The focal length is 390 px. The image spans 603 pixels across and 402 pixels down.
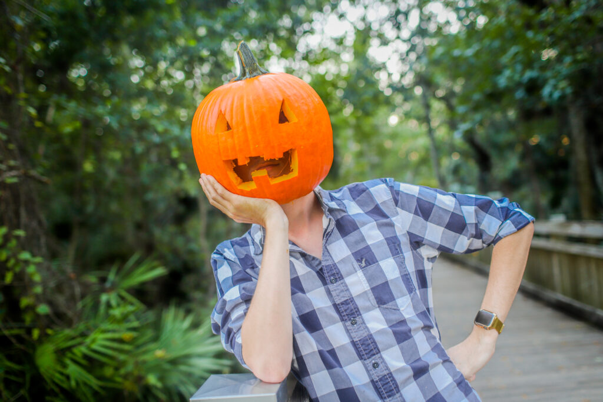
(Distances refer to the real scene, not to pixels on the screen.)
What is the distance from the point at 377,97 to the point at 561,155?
14.1ft

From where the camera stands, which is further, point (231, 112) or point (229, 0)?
point (229, 0)

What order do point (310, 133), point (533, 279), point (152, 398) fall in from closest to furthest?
point (310, 133) → point (152, 398) → point (533, 279)

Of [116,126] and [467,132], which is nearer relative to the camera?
[116,126]

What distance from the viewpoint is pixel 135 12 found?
180 inches

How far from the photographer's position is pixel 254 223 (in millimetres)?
1407

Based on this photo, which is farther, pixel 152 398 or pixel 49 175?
pixel 49 175

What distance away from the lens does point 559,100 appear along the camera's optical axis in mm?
5512

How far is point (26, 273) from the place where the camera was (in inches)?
105

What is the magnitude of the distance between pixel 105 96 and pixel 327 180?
4594 mm

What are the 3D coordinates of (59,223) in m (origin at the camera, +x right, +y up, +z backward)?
(-4.31, -0.41, -6.97)

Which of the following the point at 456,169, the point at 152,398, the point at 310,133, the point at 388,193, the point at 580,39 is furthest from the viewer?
the point at 456,169

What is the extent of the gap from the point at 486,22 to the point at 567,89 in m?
2.50

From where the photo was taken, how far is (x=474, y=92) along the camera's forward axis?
694 cm

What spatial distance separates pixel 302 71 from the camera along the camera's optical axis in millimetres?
6355

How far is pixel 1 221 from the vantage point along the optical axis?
9.11 feet

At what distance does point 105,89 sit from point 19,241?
3.03 m

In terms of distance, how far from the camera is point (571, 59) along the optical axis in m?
4.06

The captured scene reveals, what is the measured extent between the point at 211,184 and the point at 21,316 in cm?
257

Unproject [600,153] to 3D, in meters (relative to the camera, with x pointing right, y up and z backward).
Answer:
(4.82, 0.77, -6.31)

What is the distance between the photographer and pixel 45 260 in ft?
9.64

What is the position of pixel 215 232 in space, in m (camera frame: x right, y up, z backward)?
(-1.71, -0.63, -7.76)

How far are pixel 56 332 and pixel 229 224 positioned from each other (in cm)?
301
